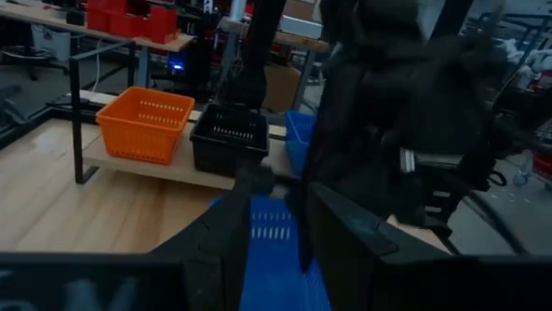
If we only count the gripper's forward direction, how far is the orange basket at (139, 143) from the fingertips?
Roughly 29.6 cm ahead of the tips.

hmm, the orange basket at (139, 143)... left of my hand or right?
It's left for the orange basket at (139, 143).

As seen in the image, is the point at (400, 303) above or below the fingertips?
In the image, the point at (400, 303) is below the fingertips.

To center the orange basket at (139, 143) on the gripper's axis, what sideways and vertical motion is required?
The gripper should go 17.4 cm left and 8.4 cm down.

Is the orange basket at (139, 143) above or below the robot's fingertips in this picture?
In the picture, the orange basket at (139, 143) is above the robot's fingertips.

